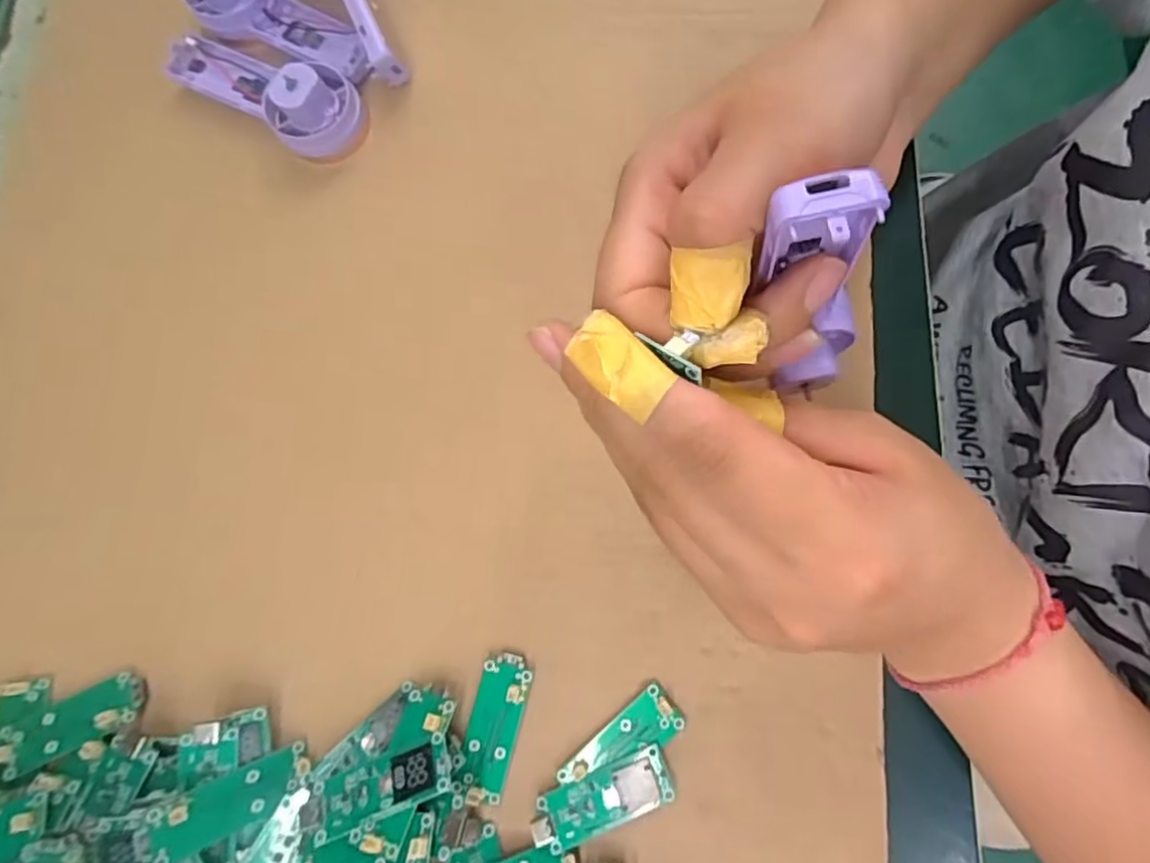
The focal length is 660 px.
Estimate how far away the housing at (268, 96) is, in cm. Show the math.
Edges: (181, 39), (359, 144)
Physical span ≈ 9.3 cm
Span in the image = √((359 − 181)² + (144 − 39)²) = 207 px
Distance from the camera = focal length × physical span ÷ span in the image = 660 × 9.3 ÷ 207 = 29.7 cm
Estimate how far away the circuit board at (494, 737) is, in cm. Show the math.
Edges: (514, 653), (474, 799)
Physical span ≈ 5.6 cm
Span in the image = √((514 − 474)² + (799 − 653)²) = 151 px
Distance from the camera = focal length × physical span ÷ span in the image = 660 × 5.6 ÷ 151 = 24.5 cm
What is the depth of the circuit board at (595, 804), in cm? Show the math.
Edges: (534, 835), (670, 770)
Physical span ≈ 5.5 cm
Span in the image = √((670 − 534)² + (835 − 770)²) = 151 px
Distance from the camera = focal length × physical span ÷ span in the image = 660 × 5.5 ÷ 151 = 24.0 cm
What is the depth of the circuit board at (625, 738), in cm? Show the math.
Edges: (555, 787), (662, 687)
Physical span ≈ 5.4 cm
Span in the image = √((662 − 555)² + (787 − 687)²) = 146 px
Distance from the camera = focal length × physical span ÷ span in the image = 660 × 5.4 ÷ 146 = 24.4 cm
